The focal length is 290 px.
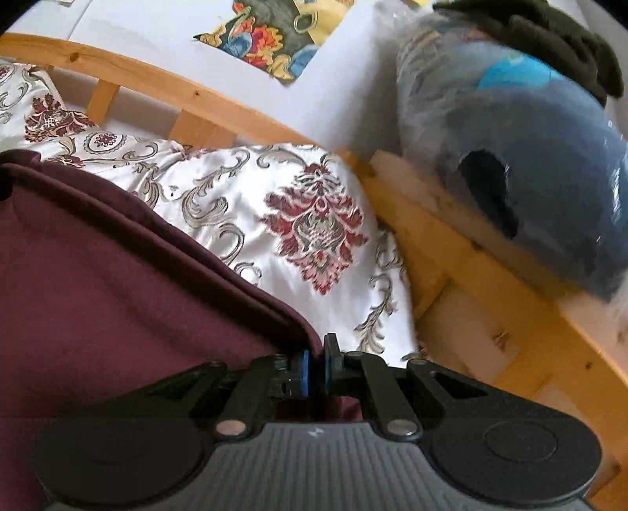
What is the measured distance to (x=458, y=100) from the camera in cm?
30.2

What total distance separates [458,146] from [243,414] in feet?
1.155

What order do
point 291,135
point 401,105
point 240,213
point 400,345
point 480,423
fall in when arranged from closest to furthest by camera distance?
point 480,423
point 400,345
point 240,213
point 401,105
point 291,135

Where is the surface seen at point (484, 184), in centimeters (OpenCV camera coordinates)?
(17.2, -9.3, 25.8)

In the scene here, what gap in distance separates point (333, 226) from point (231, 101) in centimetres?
30.7

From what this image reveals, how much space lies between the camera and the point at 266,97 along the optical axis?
0.510 metres

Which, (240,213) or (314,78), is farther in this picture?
(314,78)

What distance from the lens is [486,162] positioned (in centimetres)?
25.2

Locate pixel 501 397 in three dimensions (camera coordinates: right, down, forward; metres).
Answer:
(0.049, 0.033, 0.063)

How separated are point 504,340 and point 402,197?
0.282m

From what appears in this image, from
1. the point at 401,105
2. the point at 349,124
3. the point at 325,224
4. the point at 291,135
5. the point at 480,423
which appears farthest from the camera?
the point at 349,124

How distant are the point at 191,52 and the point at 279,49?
17.8 cm

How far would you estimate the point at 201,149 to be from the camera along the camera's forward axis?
0.421 meters

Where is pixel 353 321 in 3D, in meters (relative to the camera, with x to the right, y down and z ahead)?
(0.039, 0.053, 0.322)

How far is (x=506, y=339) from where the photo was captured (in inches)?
10.83

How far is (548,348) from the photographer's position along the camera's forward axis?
21.0 cm

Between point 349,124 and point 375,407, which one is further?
point 349,124

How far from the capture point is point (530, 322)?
0.771 feet

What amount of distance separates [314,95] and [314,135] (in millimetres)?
92

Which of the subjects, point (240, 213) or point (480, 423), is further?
point (240, 213)

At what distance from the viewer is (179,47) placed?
1.289 feet

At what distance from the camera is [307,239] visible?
347 mm

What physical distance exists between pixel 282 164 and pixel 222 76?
0.892 feet
